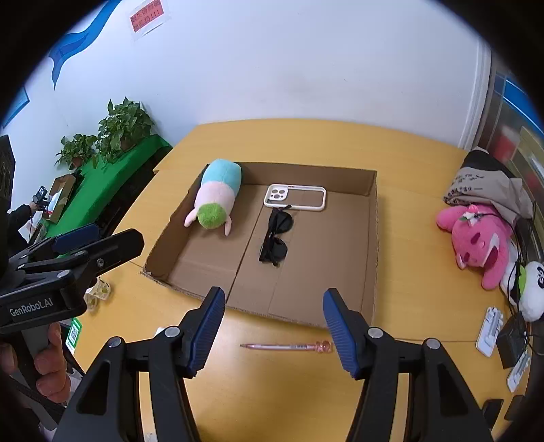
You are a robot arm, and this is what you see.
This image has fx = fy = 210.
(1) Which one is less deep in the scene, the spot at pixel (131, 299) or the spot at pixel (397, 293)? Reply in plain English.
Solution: The spot at pixel (397, 293) is closest.
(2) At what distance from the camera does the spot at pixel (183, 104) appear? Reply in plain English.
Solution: Depth: 82.0 cm.
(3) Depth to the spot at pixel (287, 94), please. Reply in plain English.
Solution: Somewhere near 69.1 cm.
